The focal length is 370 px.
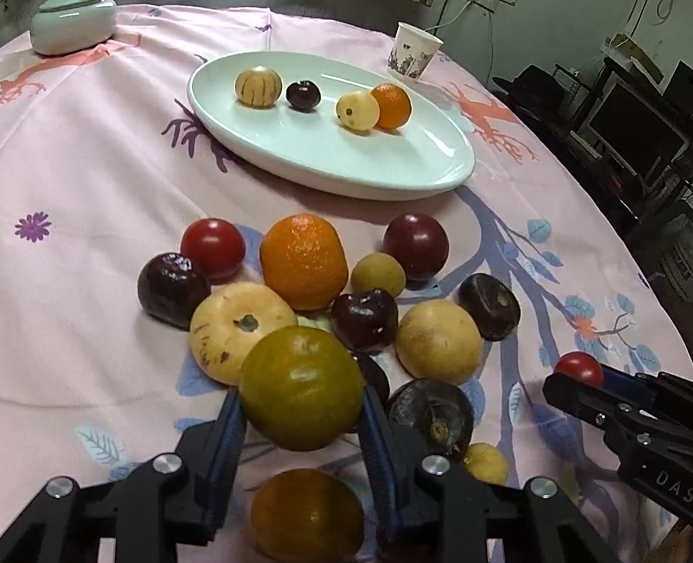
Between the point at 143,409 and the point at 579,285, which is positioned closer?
the point at 143,409

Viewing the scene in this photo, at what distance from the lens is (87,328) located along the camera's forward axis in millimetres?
139

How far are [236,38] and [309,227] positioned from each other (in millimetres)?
461

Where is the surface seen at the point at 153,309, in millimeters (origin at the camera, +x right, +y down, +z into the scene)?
(-85, 12, 147)

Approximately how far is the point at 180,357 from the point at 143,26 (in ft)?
1.90

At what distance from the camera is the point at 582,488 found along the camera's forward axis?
6.34 inches

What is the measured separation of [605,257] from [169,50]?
1.886ft

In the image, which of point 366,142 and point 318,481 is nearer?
point 318,481

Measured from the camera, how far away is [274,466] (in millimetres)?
132

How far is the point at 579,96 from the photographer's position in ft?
3.90

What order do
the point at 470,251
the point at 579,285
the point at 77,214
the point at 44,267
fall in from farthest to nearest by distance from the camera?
the point at 579,285, the point at 470,251, the point at 77,214, the point at 44,267

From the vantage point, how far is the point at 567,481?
0.540 feet

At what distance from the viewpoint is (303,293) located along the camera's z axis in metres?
0.17

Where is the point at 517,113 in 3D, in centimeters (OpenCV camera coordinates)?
(65.9, -63.1, 118.3)

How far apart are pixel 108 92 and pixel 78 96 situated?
3.3 centimetres

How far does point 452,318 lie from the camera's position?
0.17 meters

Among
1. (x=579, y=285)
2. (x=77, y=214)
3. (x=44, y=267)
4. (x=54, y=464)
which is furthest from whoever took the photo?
(x=579, y=285)

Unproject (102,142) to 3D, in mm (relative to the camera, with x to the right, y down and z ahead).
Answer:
(-181, -110, 222)

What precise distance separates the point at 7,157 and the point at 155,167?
13.7 cm

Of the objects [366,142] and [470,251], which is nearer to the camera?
[470,251]

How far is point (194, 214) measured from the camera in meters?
0.20

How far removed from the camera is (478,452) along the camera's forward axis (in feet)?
0.49

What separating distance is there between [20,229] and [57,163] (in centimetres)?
7.0
